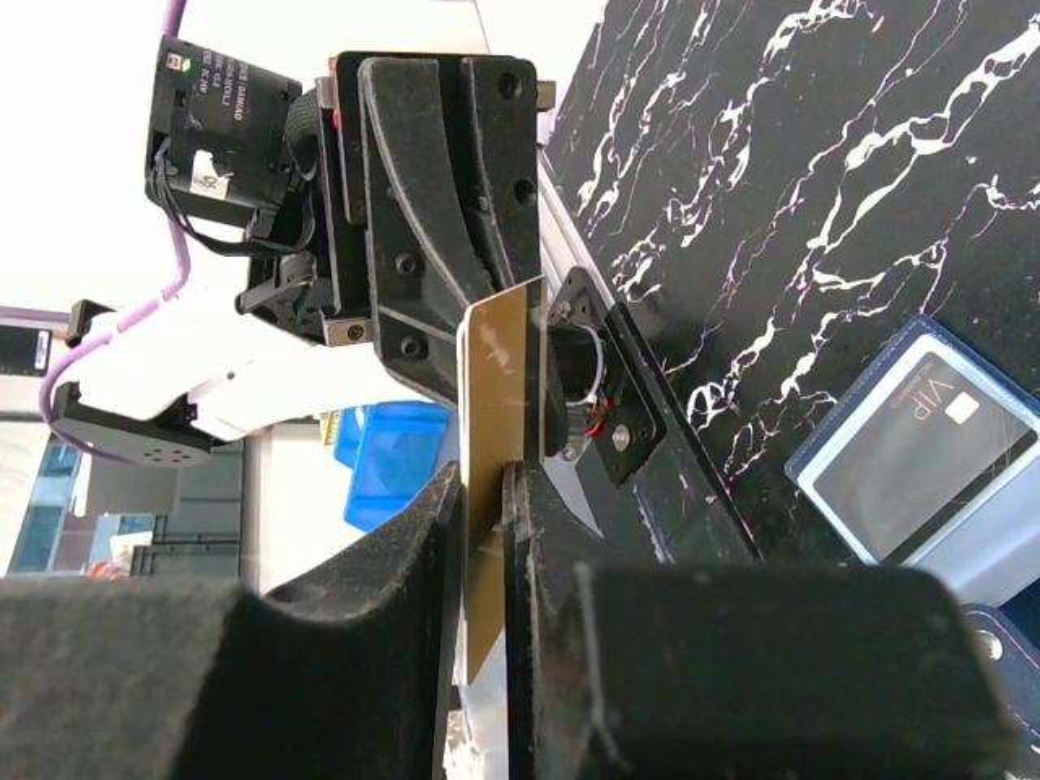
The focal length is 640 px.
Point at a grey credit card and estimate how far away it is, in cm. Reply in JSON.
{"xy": [940, 439], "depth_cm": 26.2}
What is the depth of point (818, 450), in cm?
31.5
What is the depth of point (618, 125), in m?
0.54
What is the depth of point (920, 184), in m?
0.29
